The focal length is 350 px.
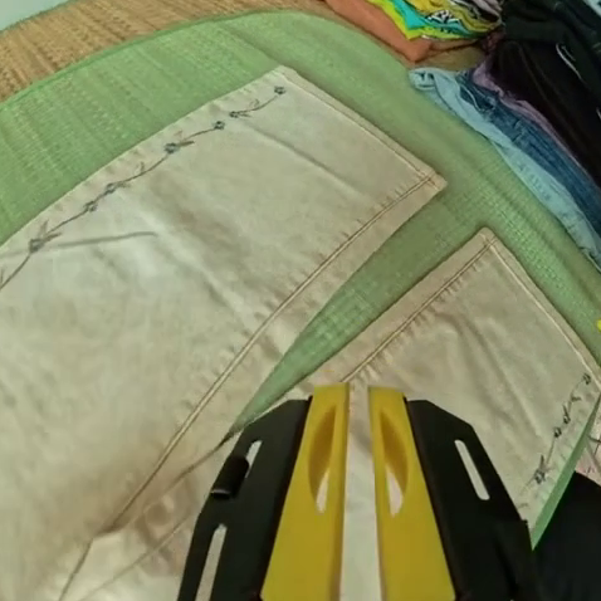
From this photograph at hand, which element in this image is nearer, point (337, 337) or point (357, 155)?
point (337, 337)

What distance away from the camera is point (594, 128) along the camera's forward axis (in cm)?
49.2

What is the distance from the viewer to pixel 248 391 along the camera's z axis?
0.343m

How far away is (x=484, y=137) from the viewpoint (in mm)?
665

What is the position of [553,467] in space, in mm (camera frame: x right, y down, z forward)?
(354, 216, 370)

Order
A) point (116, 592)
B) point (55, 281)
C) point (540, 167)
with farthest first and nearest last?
1. point (540, 167)
2. point (55, 281)
3. point (116, 592)

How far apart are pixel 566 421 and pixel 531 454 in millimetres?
99

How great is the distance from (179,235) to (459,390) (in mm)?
378

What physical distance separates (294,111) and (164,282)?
0.351 meters

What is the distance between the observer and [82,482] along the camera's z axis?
27.0 centimetres

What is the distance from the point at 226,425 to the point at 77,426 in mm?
149

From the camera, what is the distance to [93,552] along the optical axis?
23.9 cm

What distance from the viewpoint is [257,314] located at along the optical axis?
0.380m

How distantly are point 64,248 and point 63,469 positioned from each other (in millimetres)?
238

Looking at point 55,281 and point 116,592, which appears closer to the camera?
point 116,592

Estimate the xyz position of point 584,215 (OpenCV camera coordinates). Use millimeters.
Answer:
(554, -215, 579)

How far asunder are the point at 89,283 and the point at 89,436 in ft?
0.525

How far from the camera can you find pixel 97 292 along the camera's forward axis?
357 millimetres

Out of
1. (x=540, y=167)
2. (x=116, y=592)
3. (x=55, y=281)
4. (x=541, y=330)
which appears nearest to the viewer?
(x=116, y=592)

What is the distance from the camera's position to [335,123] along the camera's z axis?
0.552 m

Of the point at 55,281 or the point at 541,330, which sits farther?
the point at 541,330

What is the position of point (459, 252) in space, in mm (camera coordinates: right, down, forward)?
(227, -80, 491)

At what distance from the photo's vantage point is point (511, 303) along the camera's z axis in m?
0.475
